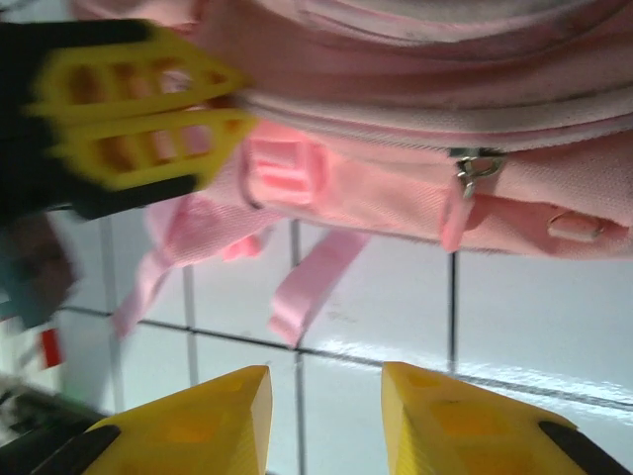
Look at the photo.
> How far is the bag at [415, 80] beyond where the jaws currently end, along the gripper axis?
0.051 m.
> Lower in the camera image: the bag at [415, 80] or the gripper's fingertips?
The gripper's fingertips.
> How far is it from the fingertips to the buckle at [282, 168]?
0.099 m.
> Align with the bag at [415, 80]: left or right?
Right.
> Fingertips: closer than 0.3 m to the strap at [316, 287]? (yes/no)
Yes.
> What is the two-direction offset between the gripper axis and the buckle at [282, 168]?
Left by 0.017 m / up by 0.026 m.
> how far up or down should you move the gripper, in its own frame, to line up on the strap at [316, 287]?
Down by 0.064 m.
